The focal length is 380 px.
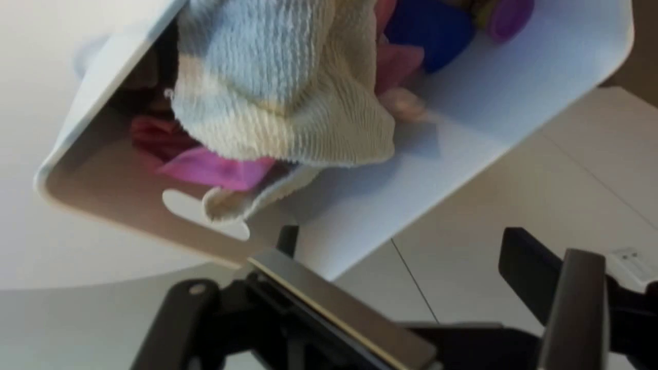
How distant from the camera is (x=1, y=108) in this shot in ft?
1.105

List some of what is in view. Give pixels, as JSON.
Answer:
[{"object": "basket", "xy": [514, 87]}, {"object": "cloth", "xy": [272, 67]}]
